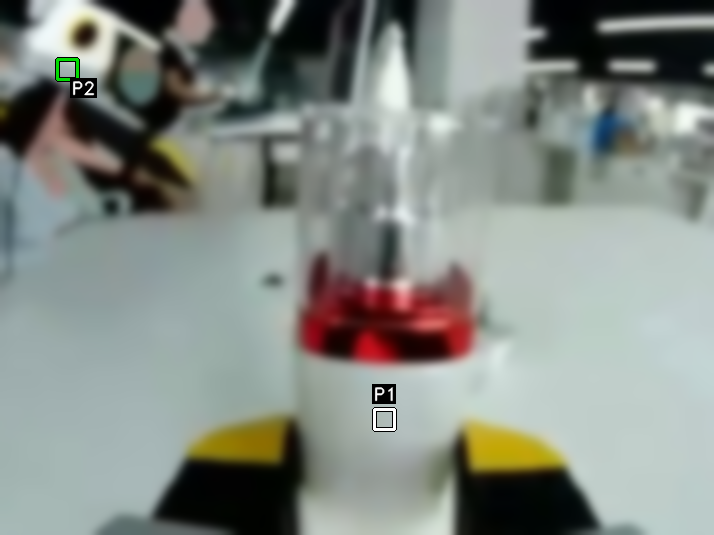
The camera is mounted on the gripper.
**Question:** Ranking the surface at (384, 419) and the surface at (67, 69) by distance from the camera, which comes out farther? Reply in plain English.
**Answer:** Of the surface at (384, 419) and the surface at (67, 69), the camera is farther from the surface at (67, 69).

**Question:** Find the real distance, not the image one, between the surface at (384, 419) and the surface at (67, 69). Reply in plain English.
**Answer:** Straight-line distance, the surface at (384, 419) to the surface at (67, 69): 0.333 meters.

